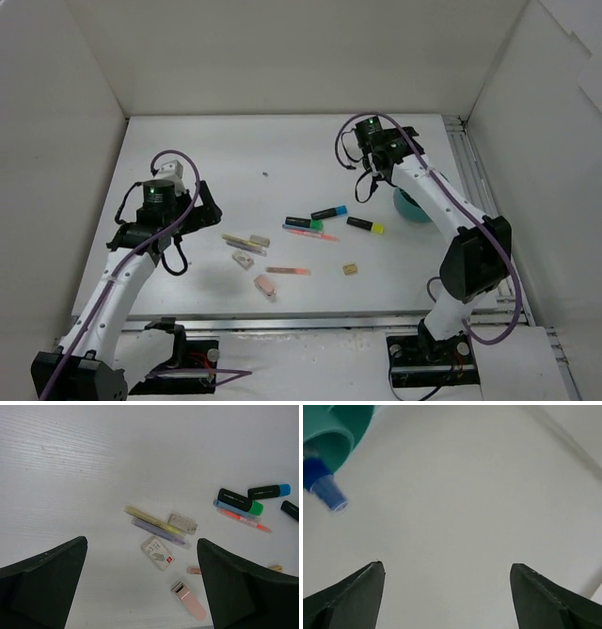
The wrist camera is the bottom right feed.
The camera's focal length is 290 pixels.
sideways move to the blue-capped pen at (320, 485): 9 cm left.
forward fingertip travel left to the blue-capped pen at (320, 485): 7 cm.
